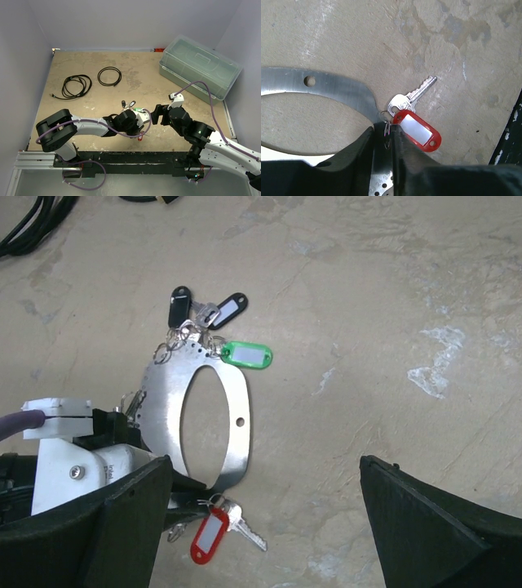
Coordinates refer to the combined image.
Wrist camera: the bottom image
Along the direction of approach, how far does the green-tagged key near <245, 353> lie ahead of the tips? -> roughly 0.172 m
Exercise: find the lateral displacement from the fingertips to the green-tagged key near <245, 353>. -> left by 0.022 m
